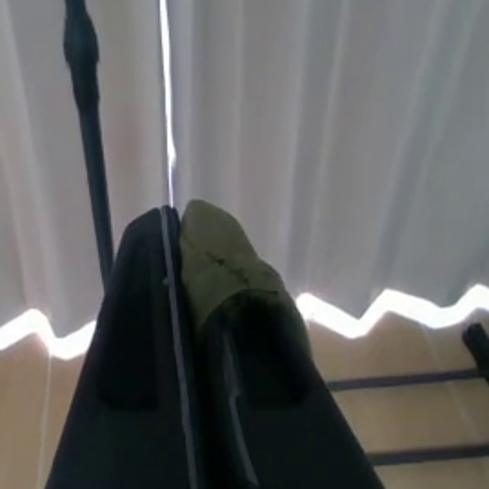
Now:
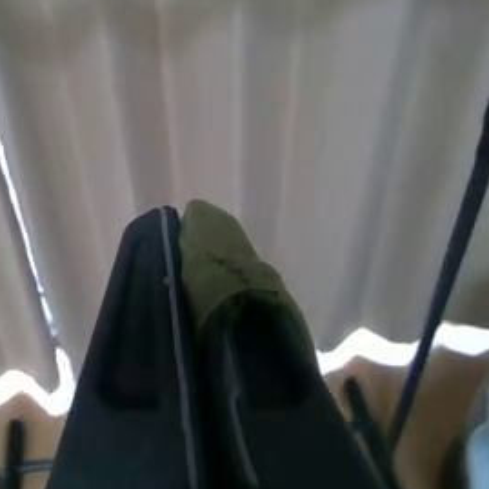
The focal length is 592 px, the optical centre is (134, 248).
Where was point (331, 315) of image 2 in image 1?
[464, 267]
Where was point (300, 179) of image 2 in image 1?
[472, 106]
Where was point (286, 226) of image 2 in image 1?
[442, 159]
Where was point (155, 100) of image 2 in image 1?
[344, 6]
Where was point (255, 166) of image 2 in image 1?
[432, 87]
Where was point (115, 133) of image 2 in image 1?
[298, 40]
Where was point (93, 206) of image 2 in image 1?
[248, 126]
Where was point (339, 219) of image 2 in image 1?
out of view
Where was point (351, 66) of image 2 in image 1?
out of view
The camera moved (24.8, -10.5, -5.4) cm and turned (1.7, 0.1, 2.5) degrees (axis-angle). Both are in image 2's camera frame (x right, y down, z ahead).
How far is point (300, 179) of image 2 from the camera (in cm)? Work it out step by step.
Match in image 1: (472, 106)
Lens distortion: small
With the camera's turn undone = (472, 106) rotated by (-1.7, -0.1, -2.5) degrees = (462, 110)
Parallax in x = 462 - 300 = 162 px
Pixels from centre = 462 - 134 = 328 px
Depth = (focal length × move right - pixels from centre × move ahead) / parallax = (592 × 24.8 - 328 × (-5.4)) / 162 = (14681.6 - (-1771.2)) / 162 = 16452.8 / 162 = 101.6 cm
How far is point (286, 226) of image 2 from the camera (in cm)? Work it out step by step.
Match in image 1: (442, 159)
Lens distortion: small
With the camera's turn undone = (442, 159) rotated by (-1.7, -0.1, -2.5) degrees = (436, 164)
Parallax in x = 436 - 286 = 150 px
Pixels from centre = 436 - 134 = 302 px
Depth = (focal length × move right - pixels from centre × move ahead) / parallax = (592 × 24.8 - 302 × (-5.4)) / 150 = (14681.6 - (-1630.8)) / 150 = 16312.4 / 150 = 108.7 cm
